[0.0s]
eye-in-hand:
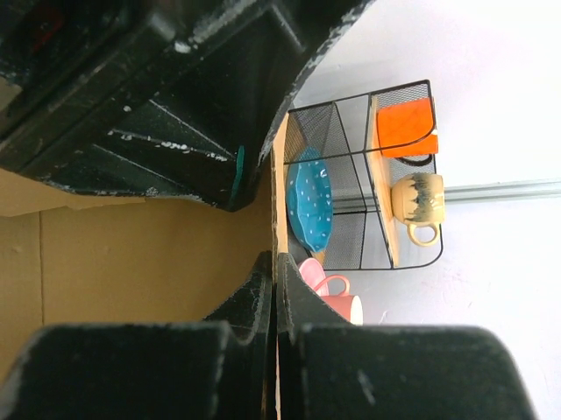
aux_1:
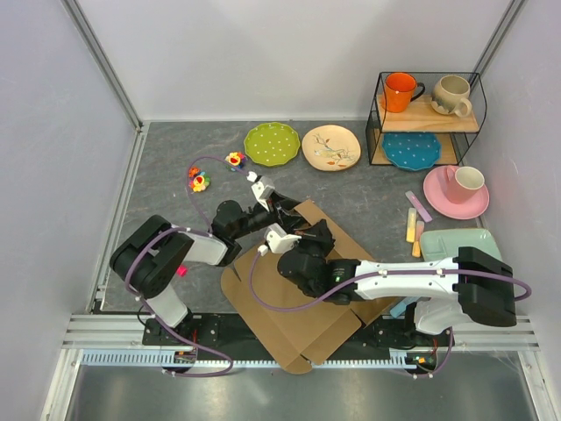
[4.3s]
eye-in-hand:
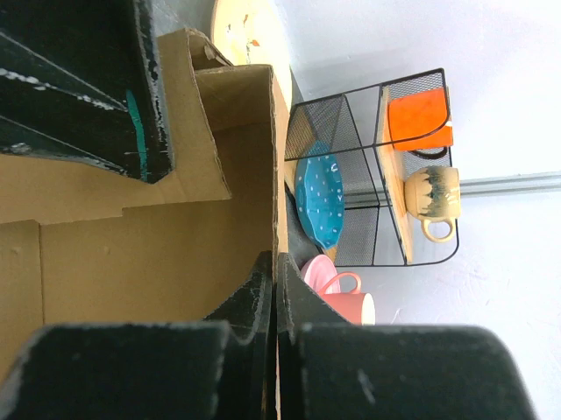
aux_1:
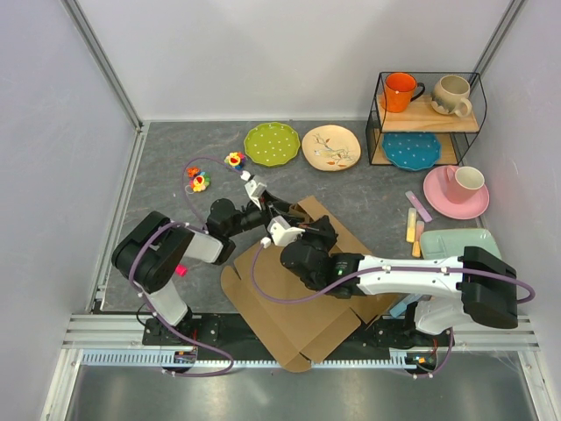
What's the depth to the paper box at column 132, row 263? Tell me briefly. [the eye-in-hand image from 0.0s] Roughly 20.3 centimeters.
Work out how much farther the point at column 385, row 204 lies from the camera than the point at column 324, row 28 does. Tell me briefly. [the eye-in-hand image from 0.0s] Looks like 50.9 centimeters.
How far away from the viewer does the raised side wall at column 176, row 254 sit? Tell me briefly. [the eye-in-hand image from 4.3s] 18.6 centimeters or so.
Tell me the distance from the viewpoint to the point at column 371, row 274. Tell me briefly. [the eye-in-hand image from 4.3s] The camera is 71.9 centimeters from the point at column 371, row 274.
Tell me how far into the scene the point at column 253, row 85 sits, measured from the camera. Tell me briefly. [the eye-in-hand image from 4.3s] It's about 14.1 centimeters away.
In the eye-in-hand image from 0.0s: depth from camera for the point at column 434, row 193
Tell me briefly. Close to 59.5 centimeters.
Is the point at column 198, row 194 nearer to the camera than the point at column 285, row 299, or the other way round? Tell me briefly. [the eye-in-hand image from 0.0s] The point at column 285, row 299, it seems.
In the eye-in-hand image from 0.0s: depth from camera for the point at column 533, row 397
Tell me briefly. Roughly 50.7 centimeters.
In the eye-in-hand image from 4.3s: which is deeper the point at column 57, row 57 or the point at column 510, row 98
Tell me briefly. The point at column 510, row 98 is farther.
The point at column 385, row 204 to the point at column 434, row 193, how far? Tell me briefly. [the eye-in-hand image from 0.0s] approx 9.7 centimeters
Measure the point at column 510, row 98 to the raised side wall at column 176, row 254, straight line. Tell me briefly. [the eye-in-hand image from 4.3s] 65.8 centimeters
